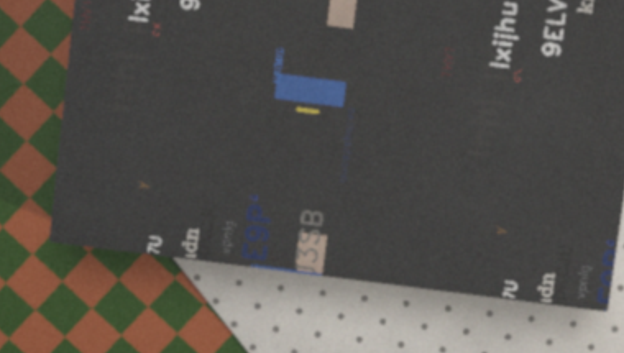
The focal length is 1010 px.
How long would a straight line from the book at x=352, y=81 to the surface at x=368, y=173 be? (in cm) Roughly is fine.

3 centimetres

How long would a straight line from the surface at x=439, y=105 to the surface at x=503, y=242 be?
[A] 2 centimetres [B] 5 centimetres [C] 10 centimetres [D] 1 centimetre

B

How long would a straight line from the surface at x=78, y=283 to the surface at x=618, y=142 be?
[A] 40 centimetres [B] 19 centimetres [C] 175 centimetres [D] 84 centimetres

B

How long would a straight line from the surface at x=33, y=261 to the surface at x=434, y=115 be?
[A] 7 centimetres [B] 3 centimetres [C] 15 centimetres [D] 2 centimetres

C

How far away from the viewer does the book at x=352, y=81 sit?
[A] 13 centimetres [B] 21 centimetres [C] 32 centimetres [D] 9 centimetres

C

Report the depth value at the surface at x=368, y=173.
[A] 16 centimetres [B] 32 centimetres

B

